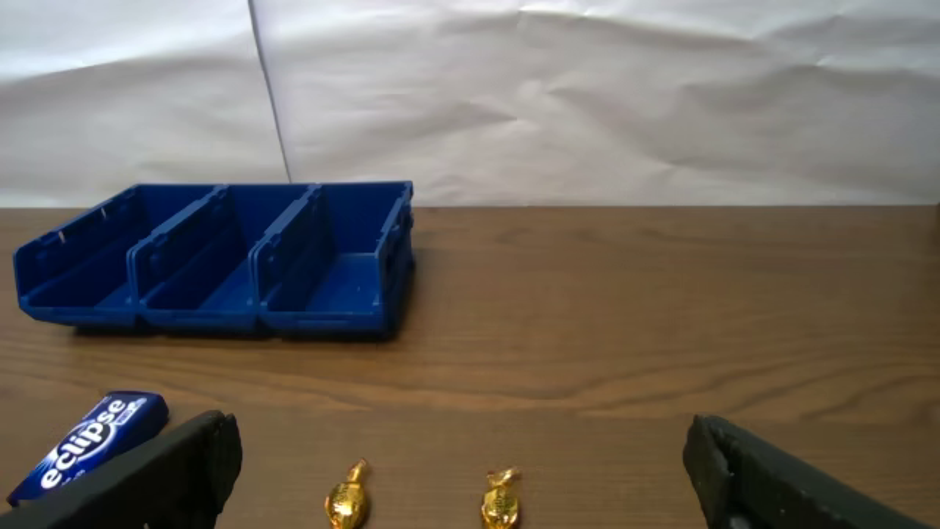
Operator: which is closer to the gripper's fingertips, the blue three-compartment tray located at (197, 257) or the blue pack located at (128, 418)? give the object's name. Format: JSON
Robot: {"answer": "blue pack"}
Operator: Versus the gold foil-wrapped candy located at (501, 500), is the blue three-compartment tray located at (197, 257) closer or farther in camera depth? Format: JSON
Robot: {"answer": "farther"}
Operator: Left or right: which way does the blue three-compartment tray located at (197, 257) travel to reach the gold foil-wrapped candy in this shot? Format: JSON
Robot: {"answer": "right"}
